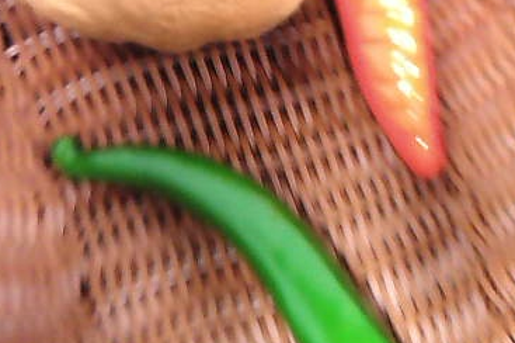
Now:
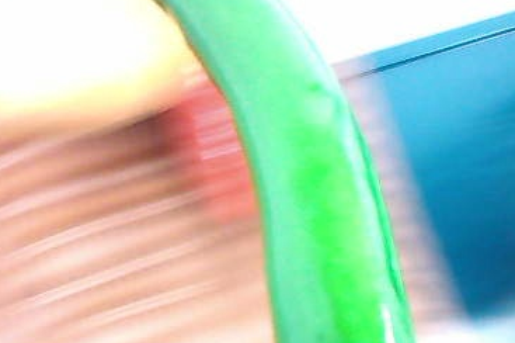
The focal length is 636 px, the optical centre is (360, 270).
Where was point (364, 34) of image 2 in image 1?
out of view
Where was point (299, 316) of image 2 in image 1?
moved
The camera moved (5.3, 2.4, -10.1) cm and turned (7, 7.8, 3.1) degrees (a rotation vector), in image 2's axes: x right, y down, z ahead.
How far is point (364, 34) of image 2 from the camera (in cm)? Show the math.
Same point in image 1: out of view, so can't triangulate
Depth by eye ≈ 37.8 cm
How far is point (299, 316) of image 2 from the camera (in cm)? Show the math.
Same point in image 1: it moved, so can't triangulate
Depth by eye ≈ 10.9 cm
